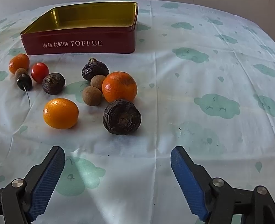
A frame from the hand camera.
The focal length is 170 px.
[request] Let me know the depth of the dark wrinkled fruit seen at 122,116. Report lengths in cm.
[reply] 17
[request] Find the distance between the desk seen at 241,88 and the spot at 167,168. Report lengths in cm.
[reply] 19
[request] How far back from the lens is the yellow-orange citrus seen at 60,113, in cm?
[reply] 16
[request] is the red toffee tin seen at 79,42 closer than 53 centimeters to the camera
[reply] Yes.
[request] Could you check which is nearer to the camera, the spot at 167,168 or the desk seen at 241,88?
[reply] spot at 167,168
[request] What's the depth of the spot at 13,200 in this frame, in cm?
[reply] 5
